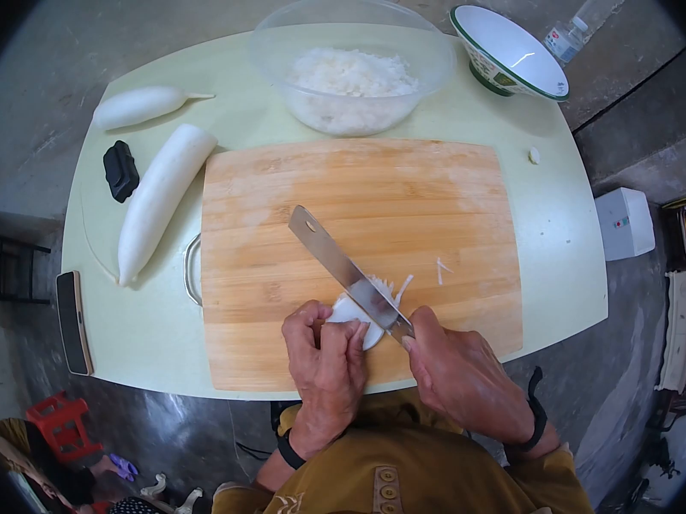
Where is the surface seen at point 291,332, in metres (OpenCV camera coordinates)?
(-0.042, 0.062, 0.206)

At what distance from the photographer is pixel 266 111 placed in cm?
30.8

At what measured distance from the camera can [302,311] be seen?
8.40 inches

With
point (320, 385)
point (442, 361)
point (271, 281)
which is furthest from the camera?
point (271, 281)

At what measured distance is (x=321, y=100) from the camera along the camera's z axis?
270mm

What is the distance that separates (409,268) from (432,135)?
18.9 centimetres

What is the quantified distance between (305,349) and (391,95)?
11.59 inches

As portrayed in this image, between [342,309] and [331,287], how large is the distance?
32 millimetres

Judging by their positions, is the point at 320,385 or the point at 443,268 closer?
the point at 320,385

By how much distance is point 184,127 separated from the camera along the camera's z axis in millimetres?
244

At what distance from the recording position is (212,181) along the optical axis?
0.901 feet

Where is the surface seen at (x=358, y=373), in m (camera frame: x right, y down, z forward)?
(0.014, 0.104, 0.219)

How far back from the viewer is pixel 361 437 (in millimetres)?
223

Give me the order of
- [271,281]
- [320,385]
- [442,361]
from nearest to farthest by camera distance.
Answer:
[442,361] → [320,385] → [271,281]

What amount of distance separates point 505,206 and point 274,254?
28.8 cm

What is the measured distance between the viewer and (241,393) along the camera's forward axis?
0.26m

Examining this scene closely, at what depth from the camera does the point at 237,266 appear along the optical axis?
264 mm

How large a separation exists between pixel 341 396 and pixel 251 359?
111mm

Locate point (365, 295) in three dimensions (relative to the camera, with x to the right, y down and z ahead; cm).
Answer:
(2.2, 3.7, 25.3)

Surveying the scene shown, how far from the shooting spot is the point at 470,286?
0.899 feet

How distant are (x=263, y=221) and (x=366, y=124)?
160mm

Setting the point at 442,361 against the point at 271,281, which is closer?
the point at 442,361
